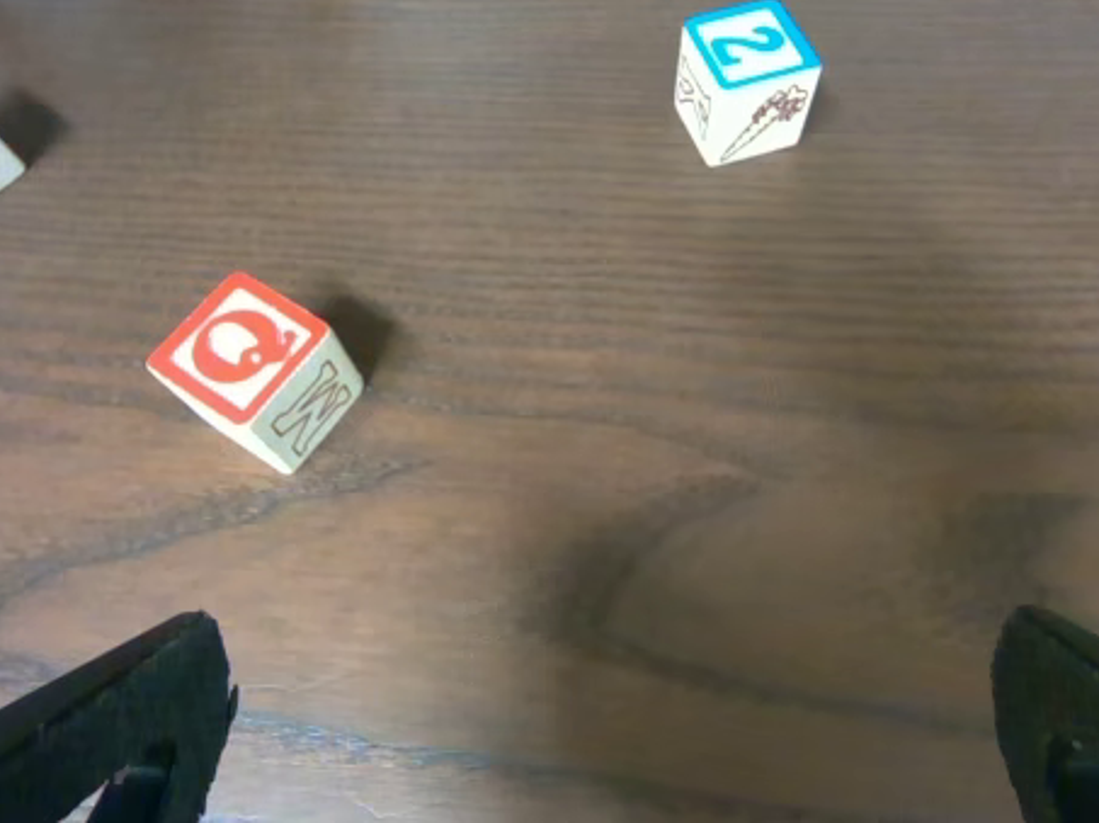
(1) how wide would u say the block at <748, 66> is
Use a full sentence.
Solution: To fit around the block at <748, 66>, the fingers should spread 42 millimeters.
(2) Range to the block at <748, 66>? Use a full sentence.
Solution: Along the camera's viewing axis, the block at <748, 66> is 208 millimeters out.
